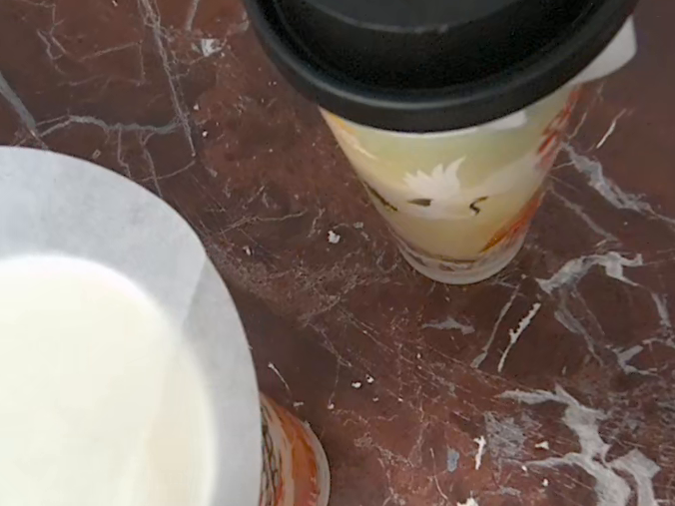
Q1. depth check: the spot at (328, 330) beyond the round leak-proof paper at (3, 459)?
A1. Yes

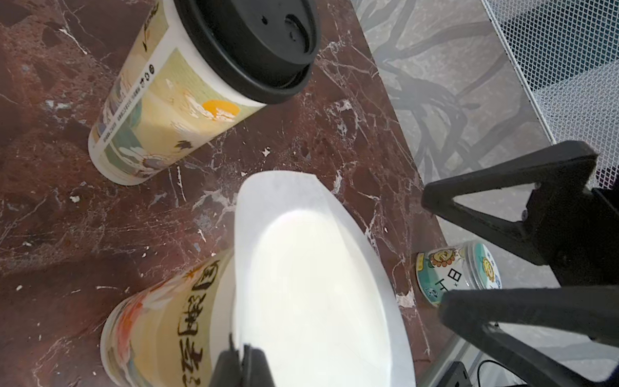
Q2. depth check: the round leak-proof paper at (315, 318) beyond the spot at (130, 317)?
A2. No

